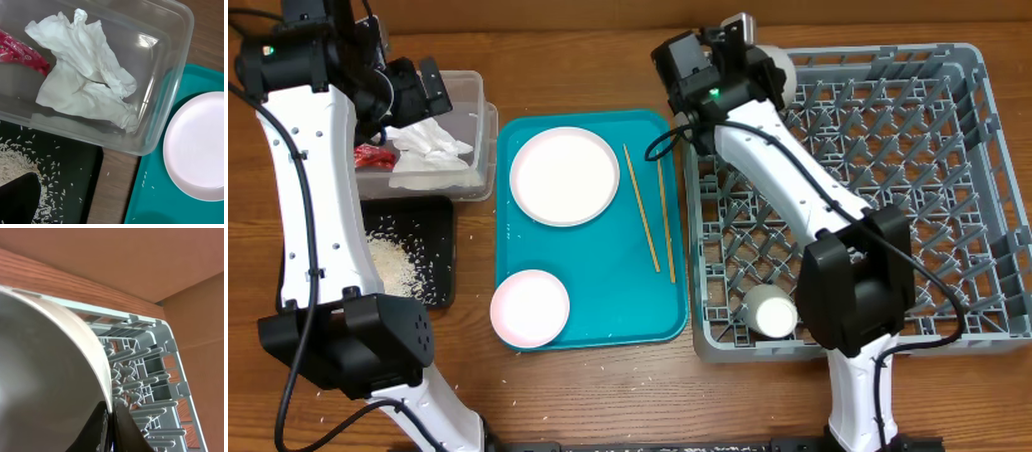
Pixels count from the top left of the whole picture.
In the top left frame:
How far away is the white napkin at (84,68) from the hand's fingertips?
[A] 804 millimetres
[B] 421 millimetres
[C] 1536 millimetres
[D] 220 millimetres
D
